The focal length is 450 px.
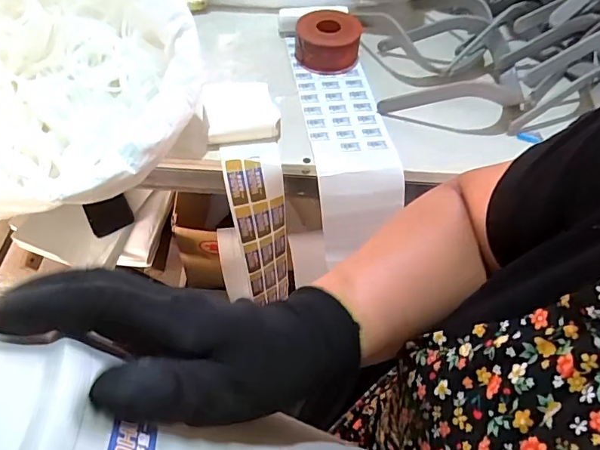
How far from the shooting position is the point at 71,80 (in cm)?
56.2

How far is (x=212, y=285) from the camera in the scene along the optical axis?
3.338 feet

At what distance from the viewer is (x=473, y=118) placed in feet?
2.094

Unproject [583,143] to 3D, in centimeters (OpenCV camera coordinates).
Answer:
(14.8, -4.3, 25.0)

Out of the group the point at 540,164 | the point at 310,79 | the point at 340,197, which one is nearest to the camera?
the point at 540,164

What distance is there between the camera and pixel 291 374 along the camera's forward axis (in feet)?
0.734

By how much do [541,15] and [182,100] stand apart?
1.703ft

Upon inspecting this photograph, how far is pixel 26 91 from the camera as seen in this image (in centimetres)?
53.2

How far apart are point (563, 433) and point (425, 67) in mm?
624

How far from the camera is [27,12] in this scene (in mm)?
565

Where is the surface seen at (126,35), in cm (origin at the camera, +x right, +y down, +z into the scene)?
(-22.3, -24.3, 57.1)

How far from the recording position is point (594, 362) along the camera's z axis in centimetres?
19.0

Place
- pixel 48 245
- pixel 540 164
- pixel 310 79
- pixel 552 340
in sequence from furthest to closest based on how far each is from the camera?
pixel 48 245 → pixel 310 79 → pixel 540 164 → pixel 552 340

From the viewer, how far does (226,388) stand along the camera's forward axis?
19.9 cm

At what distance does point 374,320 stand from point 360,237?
0.356 metres

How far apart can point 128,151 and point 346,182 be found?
0.265m

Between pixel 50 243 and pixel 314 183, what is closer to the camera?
pixel 314 183

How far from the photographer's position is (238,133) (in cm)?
58.7

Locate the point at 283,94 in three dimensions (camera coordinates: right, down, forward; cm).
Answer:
(-2.5, -18.9, 66.0)

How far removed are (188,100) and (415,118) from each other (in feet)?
1.031

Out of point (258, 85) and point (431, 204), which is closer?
point (431, 204)

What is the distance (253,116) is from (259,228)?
152 mm

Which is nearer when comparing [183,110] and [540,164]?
[540,164]
